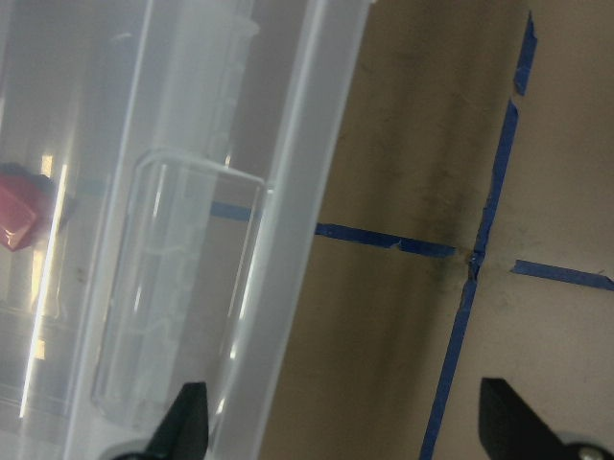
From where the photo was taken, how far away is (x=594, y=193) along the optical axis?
32.4 cm

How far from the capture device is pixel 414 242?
32.4 cm

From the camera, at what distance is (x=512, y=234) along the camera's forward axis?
326mm

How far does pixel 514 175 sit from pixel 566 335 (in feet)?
0.429

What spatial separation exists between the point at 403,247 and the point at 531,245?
0.314 ft

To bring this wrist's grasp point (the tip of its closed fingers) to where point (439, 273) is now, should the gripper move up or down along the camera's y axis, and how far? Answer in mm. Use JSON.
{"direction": "up", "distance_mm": 26}

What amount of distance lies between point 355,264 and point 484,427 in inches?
7.35

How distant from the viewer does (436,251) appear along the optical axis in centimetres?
32.5

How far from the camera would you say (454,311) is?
1.089 ft

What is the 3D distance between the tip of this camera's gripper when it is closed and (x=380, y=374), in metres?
0.189

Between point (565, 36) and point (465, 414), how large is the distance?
28.7 centimetres

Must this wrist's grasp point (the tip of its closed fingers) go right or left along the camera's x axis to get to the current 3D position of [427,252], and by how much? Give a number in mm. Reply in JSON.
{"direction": "right", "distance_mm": 73}

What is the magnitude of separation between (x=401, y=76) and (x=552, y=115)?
112 mm

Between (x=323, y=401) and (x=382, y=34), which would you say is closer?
(x=382, y=34)

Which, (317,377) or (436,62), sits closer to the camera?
(436,62)

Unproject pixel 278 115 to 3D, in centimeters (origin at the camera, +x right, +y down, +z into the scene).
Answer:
(-2.4, -7.7, 30.6)

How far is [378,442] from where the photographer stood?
34.4cm

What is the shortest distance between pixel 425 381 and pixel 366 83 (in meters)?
0.226

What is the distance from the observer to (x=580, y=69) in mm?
311

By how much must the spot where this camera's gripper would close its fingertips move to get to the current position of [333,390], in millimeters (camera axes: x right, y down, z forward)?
(5, 64, 177)

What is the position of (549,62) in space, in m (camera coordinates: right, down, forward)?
(0.166, -0.115, 0.310)

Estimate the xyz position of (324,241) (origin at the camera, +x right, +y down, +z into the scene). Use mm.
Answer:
(9, 10, 322)

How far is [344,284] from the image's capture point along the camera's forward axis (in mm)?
326

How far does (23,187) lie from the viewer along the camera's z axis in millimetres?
294
